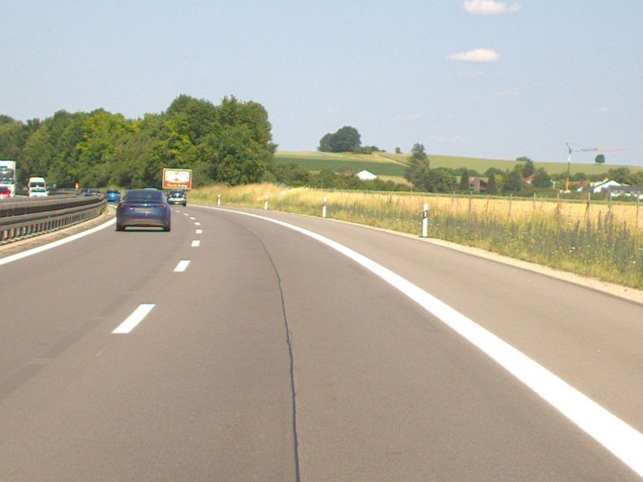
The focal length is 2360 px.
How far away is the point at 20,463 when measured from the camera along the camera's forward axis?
12.7 meters

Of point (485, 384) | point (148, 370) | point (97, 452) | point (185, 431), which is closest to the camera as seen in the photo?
point (97, 452)

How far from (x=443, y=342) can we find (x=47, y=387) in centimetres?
582

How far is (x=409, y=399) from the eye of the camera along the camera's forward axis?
16.4m

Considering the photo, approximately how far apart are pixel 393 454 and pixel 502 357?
739cm

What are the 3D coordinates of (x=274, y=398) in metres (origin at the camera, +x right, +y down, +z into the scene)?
(-0.33, 1.09, 16.48)

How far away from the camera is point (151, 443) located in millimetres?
13767

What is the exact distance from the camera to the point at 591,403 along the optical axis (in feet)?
53.4

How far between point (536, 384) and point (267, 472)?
223 inches

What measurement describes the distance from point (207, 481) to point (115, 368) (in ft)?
22.8

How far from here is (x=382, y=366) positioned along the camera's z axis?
62.9ft

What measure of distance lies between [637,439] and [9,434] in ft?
12.3

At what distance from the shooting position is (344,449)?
43.9ft

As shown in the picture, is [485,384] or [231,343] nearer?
[485,384]

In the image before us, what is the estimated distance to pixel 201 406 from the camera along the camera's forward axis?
52.3 feet

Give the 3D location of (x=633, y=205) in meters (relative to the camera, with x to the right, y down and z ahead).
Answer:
(7.46, -0.85, 56.23)

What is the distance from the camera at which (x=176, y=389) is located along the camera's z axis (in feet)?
56.8

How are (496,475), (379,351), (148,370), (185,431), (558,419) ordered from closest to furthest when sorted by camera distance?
(496,475), (185,431), (558,419), (148,370), (379,351)

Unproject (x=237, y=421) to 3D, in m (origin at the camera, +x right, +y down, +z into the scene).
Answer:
(-0.53, 1.14, 14.90)

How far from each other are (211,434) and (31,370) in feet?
16.1

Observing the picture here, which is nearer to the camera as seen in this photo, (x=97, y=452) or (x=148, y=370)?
(x=97, y=452)

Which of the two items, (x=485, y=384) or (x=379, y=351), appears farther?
(x=379, y=351)

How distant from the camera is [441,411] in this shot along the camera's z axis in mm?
15647
